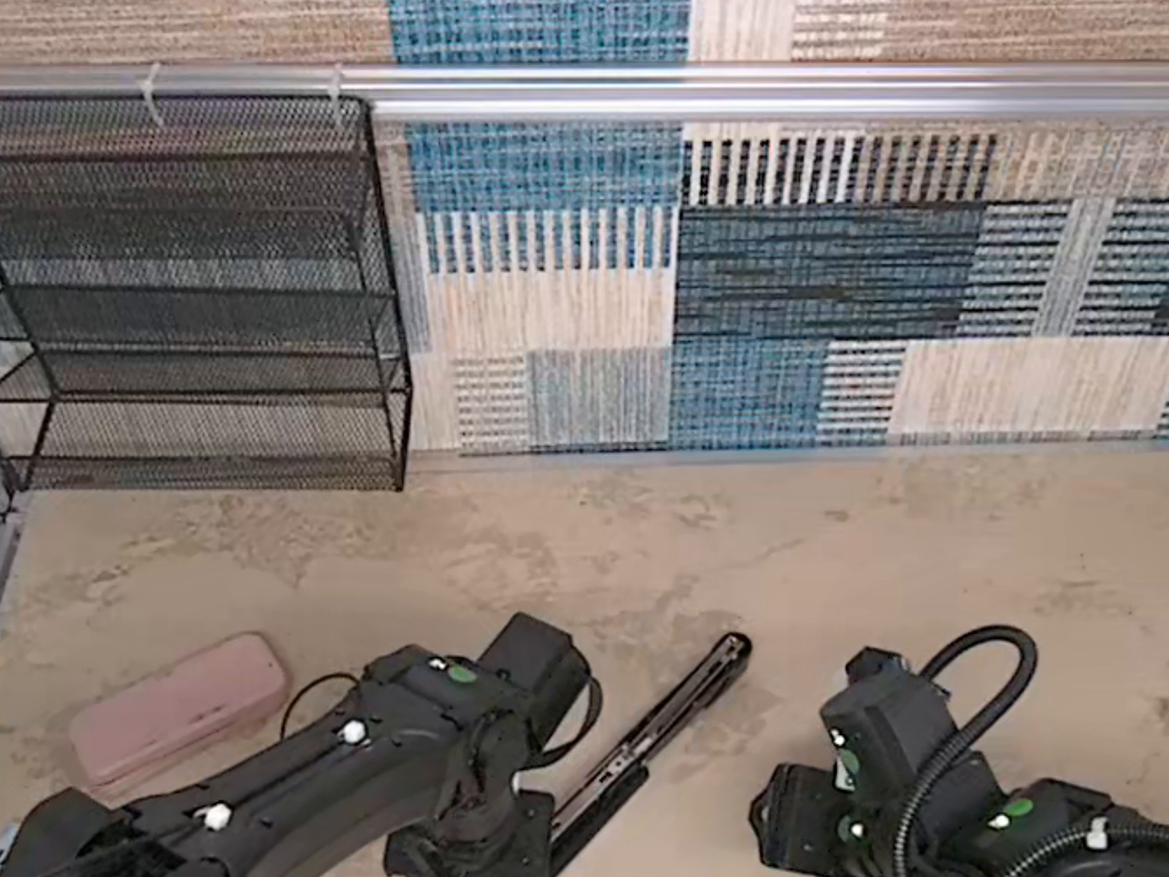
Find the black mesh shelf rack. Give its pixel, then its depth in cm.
(137, 292), 112.5 cm
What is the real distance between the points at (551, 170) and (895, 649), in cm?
48.2
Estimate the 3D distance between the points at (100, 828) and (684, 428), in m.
0.842
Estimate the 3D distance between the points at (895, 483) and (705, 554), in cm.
20.2
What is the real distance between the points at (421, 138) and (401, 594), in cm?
38.1
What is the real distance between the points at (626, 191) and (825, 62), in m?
0.182
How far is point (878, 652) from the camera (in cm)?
86.0
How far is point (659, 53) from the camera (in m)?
0.975
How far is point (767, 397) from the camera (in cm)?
124.3
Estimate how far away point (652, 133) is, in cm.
103.4
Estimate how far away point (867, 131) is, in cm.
103.8
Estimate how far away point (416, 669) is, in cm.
68.9
